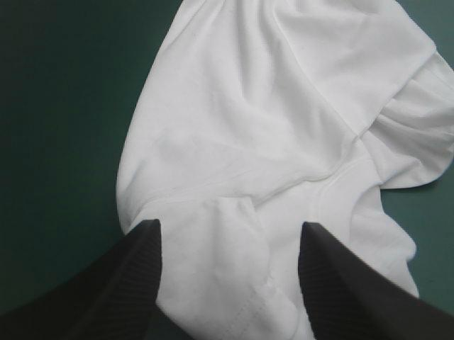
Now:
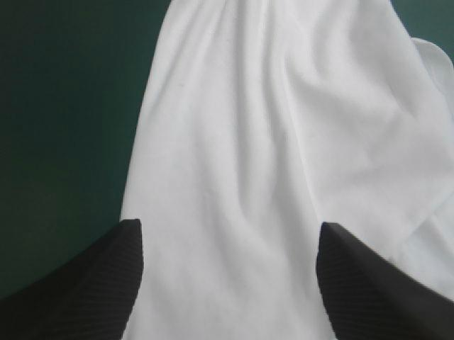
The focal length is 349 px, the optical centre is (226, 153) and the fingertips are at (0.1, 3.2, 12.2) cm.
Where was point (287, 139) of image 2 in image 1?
[282, 46]
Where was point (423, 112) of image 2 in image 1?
[385, 9]
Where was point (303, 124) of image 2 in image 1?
[294, 40]
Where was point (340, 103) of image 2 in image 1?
[320, 22]
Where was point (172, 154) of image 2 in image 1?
[184, 72]
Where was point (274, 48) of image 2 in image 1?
[266, 4]
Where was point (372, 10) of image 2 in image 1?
out of view
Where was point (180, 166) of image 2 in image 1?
[191, 79]
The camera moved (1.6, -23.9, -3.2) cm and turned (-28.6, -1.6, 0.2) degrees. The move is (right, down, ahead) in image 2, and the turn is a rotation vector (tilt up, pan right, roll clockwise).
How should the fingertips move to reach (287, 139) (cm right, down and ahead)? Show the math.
In image 1: (282, 46)
Lens distortion: small
With the camera's turn undone = (282, 46) rotated by (28.6, 1.6, -0.2) degrees = (314, -206)
Shift in y = -206 - 139 = -345 px
Pixels from centre = -206 - 153 = -359 px
Depth = (focal length * move down - pixels from centre * move ahead) / shift = (349 * (-23.9) - (-359) * (-3.2)) / (-345) = (-8341.1 - 1148.8) / (-345) = -9489.9 / (-345) = 27.5 cm
Right of the camera = (x - centre x) * depth / focal length = (287 - 226) * 27.5 / 349 = 4.8 cm
Down from the camera = (y - centre y) * depth / focal length = (139 - 153) * 27.5 / 349 = -1.1 cm
From the fingertips = (right, down, depth) - fingertips = (4.8, -1.1, 27.5) - (0.1, 3.2, 12.2) = (4.7, -4.3, 15.3) cm
Between the fingers? no
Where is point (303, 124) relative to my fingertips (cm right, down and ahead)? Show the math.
In image 1: (294, 40)
Lens distortion: small
With the camera's turn undone = (294, 40) rotated by (28.6, 1.6, -0.2) degrees = (332, -218)
Shift in y = -218 - 124 = -342 px
Pixels from centre = -218 - 153 = -371 px
Depth = (focal length * move down - pixels from centre * move ahead) / shift = (349 * (-23.9) - (-371) * (-3.2)) / (-342) = (-8341.1 - 1187.2) / (-342) = -9528.3 / (-342) = 27.9 cm
Right of the camera = (x - centre x) * depth / focal length = (303 - 226) * 27.9 / 349 = 6.2 cm
Down from the camera = (y - centre y) * depth / focal length = (124 - 153) * 27.9 / 349 = -2.3 cm
From the fingertips = (right, down, depth) - fingertips = (6.2, -2.3, 27.9) - (0.1, 3.2, 12.2) = (6.1, -5.5, 15.7) cm
Between the fingers? no
